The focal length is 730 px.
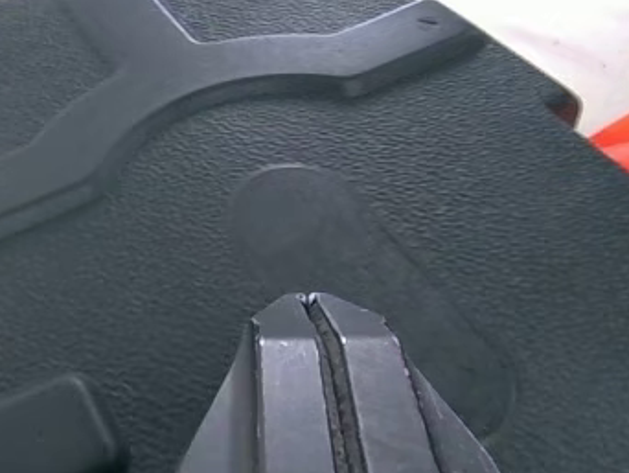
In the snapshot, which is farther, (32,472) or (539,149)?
(539,149)

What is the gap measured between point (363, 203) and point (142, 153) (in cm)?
4.3

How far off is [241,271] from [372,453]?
0.197 feet

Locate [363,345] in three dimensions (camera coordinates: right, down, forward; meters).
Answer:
(0.005, 0.012, 0.078)

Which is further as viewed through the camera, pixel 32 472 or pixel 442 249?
pixel 442 249

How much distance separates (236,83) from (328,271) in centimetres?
5.1

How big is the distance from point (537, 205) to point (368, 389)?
0.075 m

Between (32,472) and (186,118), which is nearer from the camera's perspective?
(32,472)

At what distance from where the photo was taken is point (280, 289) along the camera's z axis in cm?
11.7

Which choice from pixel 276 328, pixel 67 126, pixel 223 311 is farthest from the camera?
pixel 67 126

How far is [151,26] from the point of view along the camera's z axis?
162mm

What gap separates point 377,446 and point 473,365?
0.050 metres

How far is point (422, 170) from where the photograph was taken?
0.140 meters

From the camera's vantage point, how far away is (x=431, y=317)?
0.116 metres

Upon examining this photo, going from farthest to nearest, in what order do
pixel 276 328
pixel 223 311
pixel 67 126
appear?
1. pixel 67 126
2. pixel 223 311
3. pixel 276 328

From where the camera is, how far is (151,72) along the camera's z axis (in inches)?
5.94

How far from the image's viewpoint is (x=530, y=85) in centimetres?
15.9

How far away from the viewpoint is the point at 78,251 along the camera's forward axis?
4.78 inches

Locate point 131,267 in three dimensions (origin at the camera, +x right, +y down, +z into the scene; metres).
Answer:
(-0.031, 0.005, 0.120)

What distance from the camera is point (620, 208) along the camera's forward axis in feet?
0.442

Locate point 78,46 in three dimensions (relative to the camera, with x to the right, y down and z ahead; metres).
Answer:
(-0.053, -0.042, 0.160)

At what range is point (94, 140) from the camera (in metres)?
0.136

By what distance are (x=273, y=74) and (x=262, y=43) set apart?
1.1 centimetres
